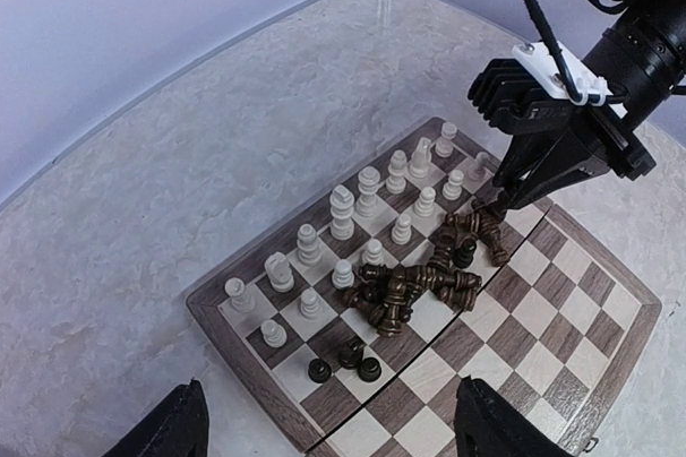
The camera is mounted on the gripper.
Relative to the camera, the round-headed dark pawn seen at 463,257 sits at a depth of 282 mm.
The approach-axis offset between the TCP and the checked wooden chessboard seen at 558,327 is 128 mm.
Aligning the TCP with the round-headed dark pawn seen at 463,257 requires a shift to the right.
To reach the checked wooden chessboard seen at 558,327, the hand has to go right.
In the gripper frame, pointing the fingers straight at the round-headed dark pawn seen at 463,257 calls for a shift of 102 mm right and 70 mm down.
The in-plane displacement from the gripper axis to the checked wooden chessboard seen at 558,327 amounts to 175 mm right and 108 mm down.
